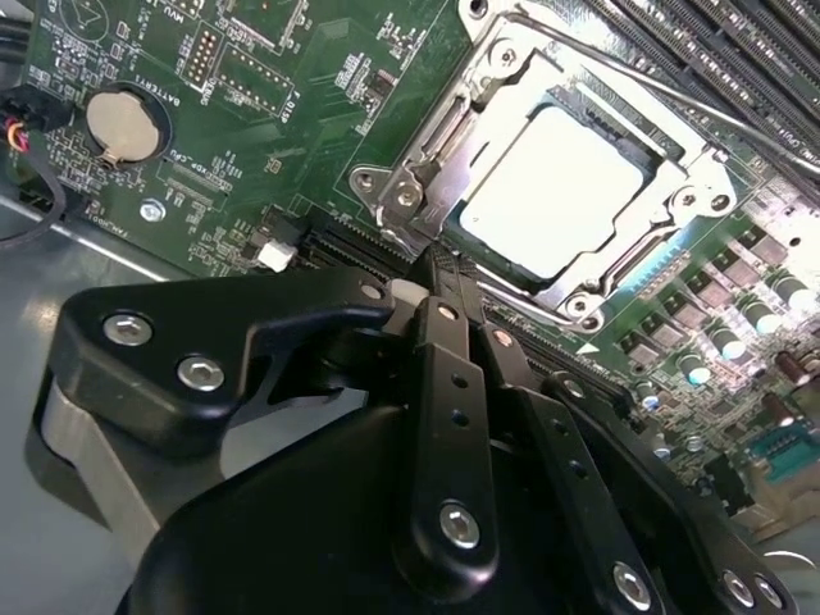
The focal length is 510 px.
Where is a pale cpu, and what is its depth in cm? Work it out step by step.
Pixel: (564, 180)
Opposite edges: (508, 259), (601, 135)
Apparent size = √((601 - 508)² + (259 - 135)²) = 155 px
Real size ≈ 4.4 cm
Distance from the camera = focal length × real size / apparent size = 510 × 4.4 / 155 = 14.5 cm
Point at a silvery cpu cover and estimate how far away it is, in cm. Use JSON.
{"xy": [436, 154], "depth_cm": 14.4}
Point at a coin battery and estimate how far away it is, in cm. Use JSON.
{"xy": [126, 126], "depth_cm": 14.2}
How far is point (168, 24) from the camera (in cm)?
13.3
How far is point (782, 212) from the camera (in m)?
0.156
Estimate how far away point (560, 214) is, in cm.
15.1
